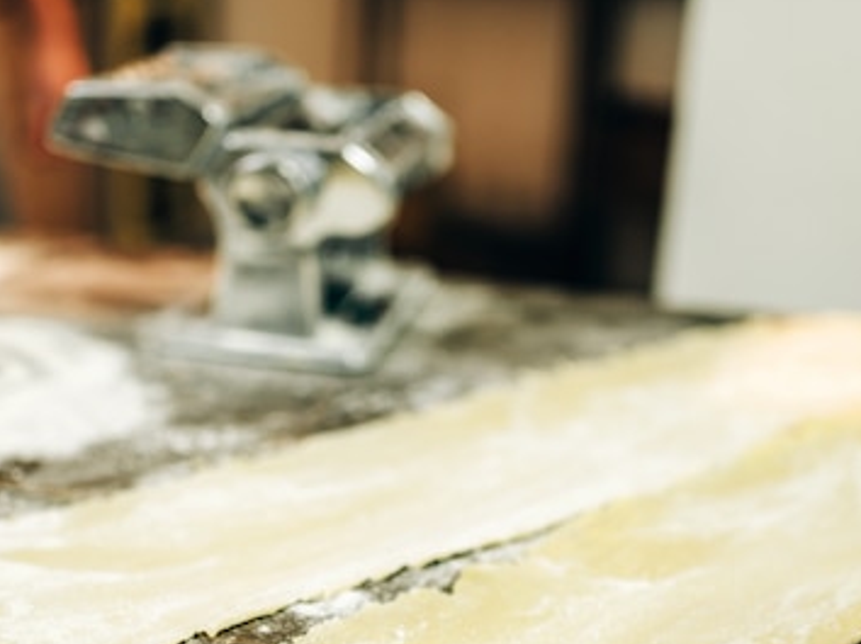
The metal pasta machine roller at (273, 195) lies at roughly 40 inches from the camera.
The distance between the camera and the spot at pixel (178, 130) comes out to 40 inches.
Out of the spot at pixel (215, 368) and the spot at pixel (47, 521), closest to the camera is the spot at pixel (47, 521).
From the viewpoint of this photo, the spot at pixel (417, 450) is 37 inches away.
